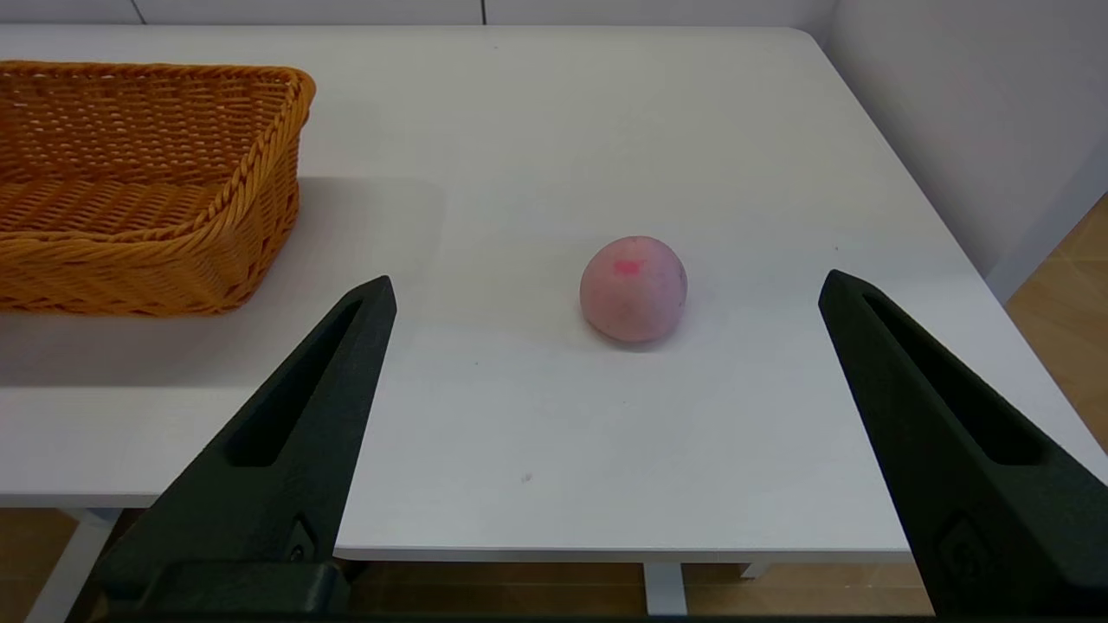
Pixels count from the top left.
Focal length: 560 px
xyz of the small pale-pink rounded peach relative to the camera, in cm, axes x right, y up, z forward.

(3.9, 1.3, 28.1)

